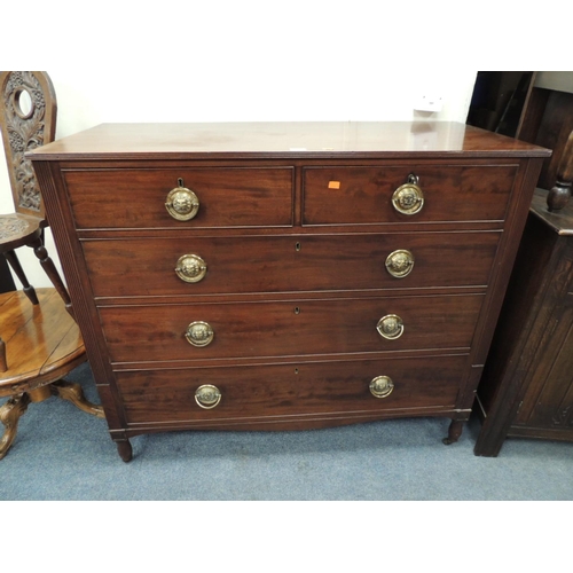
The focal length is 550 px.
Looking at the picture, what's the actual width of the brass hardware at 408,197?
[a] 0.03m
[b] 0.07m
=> b
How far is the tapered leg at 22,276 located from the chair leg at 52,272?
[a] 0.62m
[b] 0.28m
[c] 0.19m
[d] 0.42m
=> b
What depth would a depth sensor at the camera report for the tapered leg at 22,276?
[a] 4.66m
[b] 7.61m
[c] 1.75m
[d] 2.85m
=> c
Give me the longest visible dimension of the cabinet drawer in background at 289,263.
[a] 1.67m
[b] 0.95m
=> b
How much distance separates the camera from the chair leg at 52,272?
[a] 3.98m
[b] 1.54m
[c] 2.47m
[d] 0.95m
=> b
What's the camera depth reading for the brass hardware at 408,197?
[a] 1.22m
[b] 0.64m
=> a
